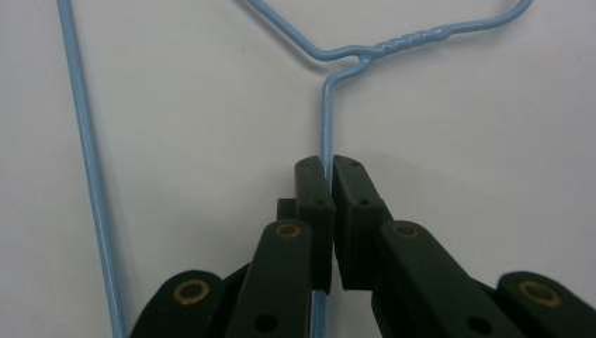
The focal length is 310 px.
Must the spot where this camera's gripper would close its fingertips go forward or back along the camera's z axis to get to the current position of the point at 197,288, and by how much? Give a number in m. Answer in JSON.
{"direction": "back", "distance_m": 0.055}

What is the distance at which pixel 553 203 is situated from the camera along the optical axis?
0.380ft

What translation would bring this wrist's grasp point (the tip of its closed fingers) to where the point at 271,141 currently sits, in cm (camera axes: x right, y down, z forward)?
(-1.9, -1.8, 1.3)

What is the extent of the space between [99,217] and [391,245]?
0.367 ft

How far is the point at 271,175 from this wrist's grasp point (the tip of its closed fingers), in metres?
0.022

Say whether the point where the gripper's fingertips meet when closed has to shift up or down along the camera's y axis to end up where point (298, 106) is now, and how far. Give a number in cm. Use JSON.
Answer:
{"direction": "up", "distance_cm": 3.3}

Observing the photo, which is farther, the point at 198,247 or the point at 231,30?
the point at 231,30

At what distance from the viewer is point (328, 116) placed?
0.411 feet

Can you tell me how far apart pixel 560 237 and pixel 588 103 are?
58 millimetres

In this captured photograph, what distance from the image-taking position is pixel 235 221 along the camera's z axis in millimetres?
118

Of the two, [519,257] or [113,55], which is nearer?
[519,257]

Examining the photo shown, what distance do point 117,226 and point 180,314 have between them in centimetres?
8.5

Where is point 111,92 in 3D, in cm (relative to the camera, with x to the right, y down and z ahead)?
(-8.2, -3.4, 13.4)

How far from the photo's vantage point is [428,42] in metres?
0.133

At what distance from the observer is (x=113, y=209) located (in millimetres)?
121

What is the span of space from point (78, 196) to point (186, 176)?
0.045 meters

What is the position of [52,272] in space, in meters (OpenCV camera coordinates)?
(-0.094, 0.040, 0.116)

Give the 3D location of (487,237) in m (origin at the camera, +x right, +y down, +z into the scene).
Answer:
(0.071, 0.026, 0.114)

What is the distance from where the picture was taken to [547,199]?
0.382ft

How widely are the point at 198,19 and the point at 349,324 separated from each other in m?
0.144

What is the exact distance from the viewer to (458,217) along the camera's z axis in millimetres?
116

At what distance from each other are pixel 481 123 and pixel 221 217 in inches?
4.40

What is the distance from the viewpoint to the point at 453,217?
11.6 centimetres

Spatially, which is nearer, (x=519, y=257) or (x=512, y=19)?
(x=519, y=257)

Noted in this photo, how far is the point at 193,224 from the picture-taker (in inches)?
4.67
